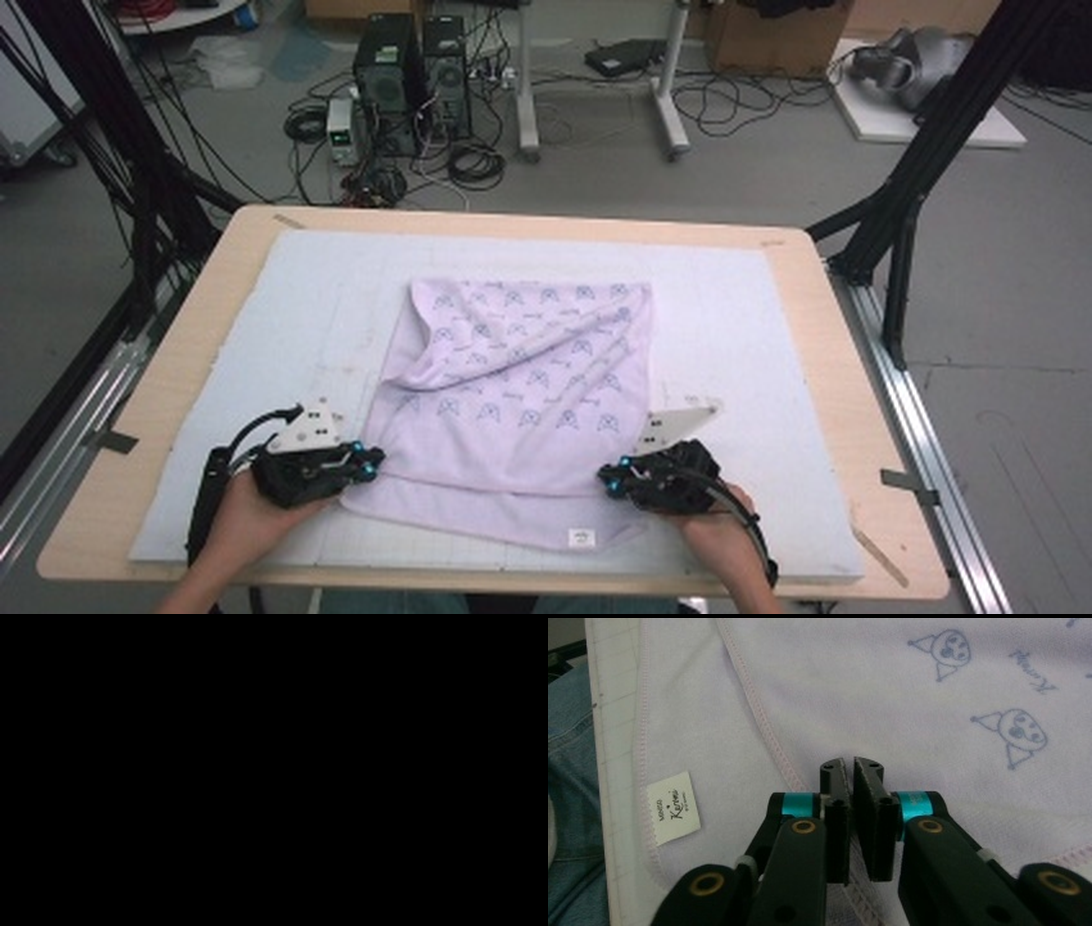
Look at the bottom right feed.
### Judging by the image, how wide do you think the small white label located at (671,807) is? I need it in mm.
20mm

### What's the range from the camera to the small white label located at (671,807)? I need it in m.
0.120m

